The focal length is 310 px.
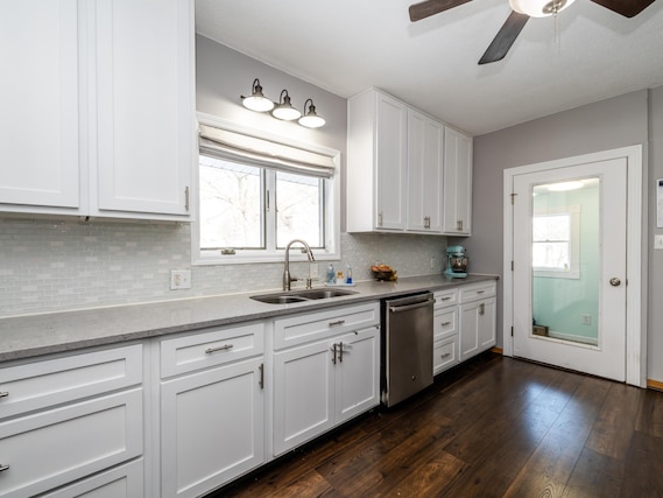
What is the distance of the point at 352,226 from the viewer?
2810mm

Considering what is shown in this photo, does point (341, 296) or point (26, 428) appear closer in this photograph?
point (26, 428)

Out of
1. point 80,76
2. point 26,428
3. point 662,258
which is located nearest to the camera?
point 26,428

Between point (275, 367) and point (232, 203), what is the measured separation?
121 cm

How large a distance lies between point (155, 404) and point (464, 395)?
2.27 meters

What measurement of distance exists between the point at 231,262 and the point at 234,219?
1.13 feet

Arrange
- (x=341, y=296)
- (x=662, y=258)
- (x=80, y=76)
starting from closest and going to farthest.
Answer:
(x=80, y=76) < (x=341, y=296) < (x=662, y=258)

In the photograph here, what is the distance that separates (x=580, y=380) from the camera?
2.84 meters

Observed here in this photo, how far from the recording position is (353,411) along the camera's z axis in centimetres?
205

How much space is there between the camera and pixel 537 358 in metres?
3.27

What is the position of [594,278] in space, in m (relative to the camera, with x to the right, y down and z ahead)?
(2.48, 0.27, 2.96)

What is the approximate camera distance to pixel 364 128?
2.71 meters

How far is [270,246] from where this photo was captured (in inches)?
94.2

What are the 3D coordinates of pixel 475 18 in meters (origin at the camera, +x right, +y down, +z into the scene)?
(0.85, -1.36, 1.84)

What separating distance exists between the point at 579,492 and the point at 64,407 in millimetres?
2302

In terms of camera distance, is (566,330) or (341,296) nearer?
(341,296)

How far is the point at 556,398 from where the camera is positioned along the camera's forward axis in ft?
8.20

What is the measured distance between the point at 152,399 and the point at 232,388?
349mm

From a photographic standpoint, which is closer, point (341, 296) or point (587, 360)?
point (341, 296)

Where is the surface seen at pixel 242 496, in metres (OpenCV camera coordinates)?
(-0.43, 1.20, 1.50)

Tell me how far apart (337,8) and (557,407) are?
10.2 feet

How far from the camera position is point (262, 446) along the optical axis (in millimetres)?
1595

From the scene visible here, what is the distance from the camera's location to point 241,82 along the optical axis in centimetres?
216
